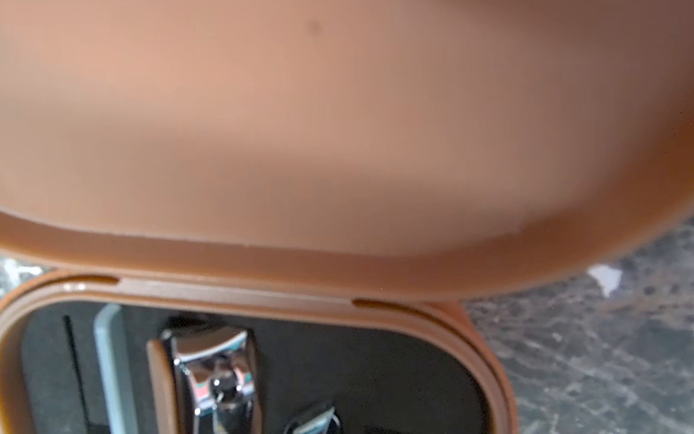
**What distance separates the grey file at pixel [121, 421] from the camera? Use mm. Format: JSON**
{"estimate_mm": 79}

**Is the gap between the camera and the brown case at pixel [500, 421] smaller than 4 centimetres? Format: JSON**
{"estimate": false}

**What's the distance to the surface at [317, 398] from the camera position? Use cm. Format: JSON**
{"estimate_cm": 8.0}

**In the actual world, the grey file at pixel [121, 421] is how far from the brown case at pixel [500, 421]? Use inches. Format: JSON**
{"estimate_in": 3.0}

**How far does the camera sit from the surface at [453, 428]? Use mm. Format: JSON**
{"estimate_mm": 80}

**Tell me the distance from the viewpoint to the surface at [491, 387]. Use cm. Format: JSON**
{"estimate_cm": 7.6}

